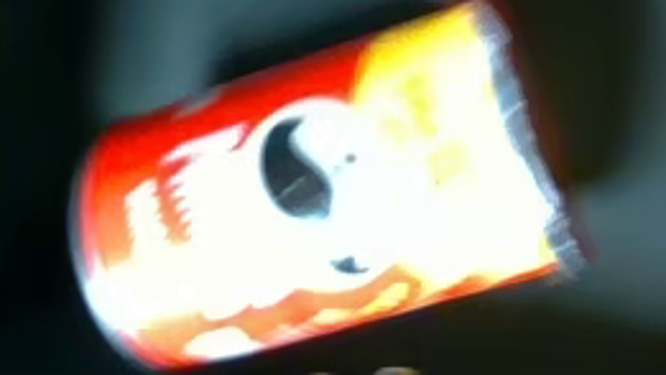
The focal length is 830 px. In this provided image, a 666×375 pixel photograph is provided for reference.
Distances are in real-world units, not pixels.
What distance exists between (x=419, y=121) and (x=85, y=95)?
0.134 meters

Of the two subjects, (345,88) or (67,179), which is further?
(67,179)

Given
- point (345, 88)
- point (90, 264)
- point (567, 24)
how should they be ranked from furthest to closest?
point (567, 24), point (90, 264), point (345, 88)

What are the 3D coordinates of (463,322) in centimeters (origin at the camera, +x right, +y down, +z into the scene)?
(3.7, 3.8, 23.6)

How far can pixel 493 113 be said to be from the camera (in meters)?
0.156

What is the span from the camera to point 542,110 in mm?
218

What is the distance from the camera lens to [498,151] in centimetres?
15.6

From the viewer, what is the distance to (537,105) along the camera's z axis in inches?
8.62

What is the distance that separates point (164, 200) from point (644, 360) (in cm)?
13.5

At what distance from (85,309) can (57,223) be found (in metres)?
0.029

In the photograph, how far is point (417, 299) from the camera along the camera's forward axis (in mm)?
174

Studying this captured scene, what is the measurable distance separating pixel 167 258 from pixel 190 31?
89 millimetres

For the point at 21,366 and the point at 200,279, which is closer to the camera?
the point at 200,279

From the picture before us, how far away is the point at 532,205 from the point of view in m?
0.158

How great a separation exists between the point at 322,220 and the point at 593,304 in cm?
9.5

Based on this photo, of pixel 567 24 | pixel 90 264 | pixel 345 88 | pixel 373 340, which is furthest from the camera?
pixel 373 340

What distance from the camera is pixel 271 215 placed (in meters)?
0.171

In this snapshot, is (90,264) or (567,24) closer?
(90,264)

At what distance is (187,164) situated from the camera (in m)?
0.179

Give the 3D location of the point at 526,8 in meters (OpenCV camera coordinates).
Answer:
(0.052, -0.047, 0.216)

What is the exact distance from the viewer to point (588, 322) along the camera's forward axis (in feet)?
0.743

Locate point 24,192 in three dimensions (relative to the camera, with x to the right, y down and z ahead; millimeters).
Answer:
(-88, 1, 238)
